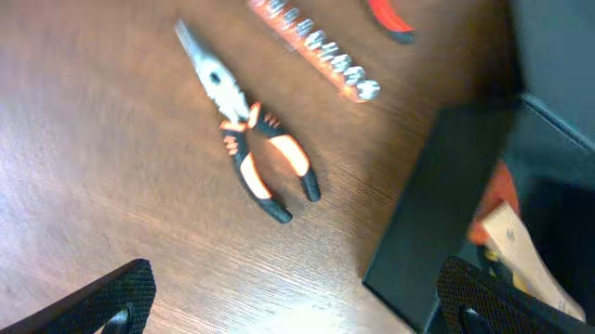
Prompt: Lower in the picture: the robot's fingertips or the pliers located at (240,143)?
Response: In the picture, the robot's fingertips appear lower than the pliers located at (240,143).

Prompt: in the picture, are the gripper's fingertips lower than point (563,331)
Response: No.

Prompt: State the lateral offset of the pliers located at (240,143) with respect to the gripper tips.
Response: Just about 42 millimeters to the left.

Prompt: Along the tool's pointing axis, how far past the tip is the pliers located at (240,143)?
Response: That'd be 136 millimeters.

